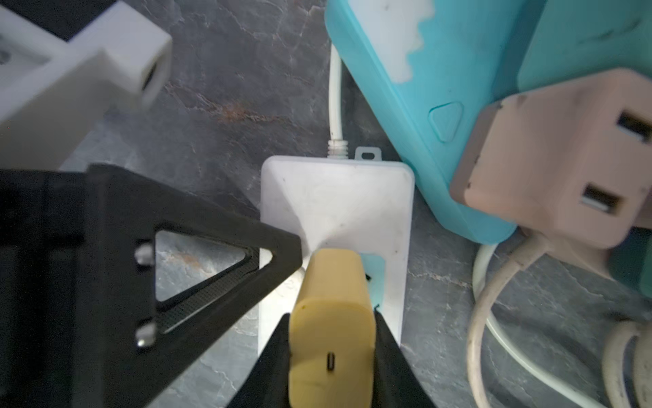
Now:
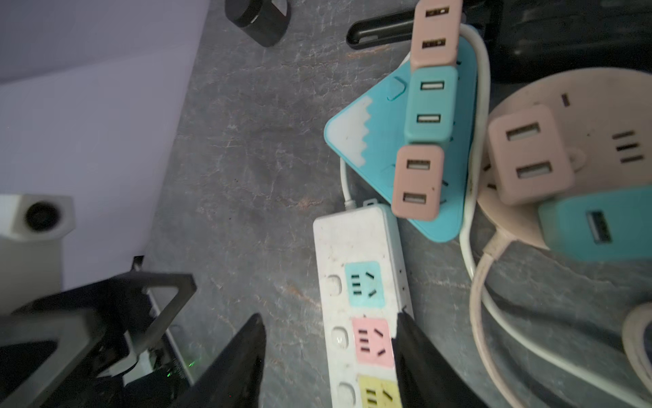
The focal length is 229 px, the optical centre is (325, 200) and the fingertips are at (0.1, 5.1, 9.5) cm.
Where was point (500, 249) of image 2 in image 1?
[533, 260]
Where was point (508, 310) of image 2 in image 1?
[503, 314]
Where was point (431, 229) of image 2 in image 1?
[480, 226]
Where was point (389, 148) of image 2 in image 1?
[462, 68]
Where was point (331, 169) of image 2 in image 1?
[302, 63]
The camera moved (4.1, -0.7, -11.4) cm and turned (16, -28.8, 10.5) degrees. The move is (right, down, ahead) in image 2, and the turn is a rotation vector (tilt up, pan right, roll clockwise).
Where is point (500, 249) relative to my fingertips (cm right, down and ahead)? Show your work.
In image 1: (533, 260)
Lens distortion: small
With the camera's turn undone = (533, 260) rotated by (-16, 28.8, -10.5) degrees = (1175, 361)
Shift in x = 1175 − 500 = 675 px
Pixels from centre = 1175 − 325 = 850 px
Depth = (focal length × move right − pixels from centre × move ahead) ÷ shift = (229 × 4.1 − 850 × (-11.4)) ÷ 675 = (938.9 − (-9690)) ÷ 675 = 10628.9 ÷ 675 = 15.7 cm
Right of the camera ≈ 12.0 cm
Down from the camera ≈ 3.1 cm
From the fingertips = (right, down, depth) − fingertips = (12.0, 3.1, 15.7) − (0.1, 5.1, 9.5) = (11.9, -2.0, 6.2) cm
Between the fingers? no
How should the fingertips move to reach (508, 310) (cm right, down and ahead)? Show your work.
In image 1: (503, 314)
Lens distortion: small
With the camera's turn undone = (503, 314) rotated by (-16, 28.8, -10.5) degrees = (1149, 540)
Shift in x = 1149 − 508 = 641 px
Pixels from centre = 1149 − 325 = 824 px
Depth = (focal length × move right − pixels from centre × move ahead) ÷ shift = (229 × 4.1 − 824 × (-11.4)) ÷ 641 = (938.9 − (-9393.6)) ÷ 641 = 10332.5 ÷ 641 = 16.1 cm
Right of the camera ≈ 12.9 cm
Down from the camera ≈ 7.2 cm
From the fingertips = (right, down, depth) − fingertips = (12.9, 7.2, 16.1) − (0.1, 5.1, 9.5) = (12.8, 2.1, 6.6) cm
Between the fingers? no
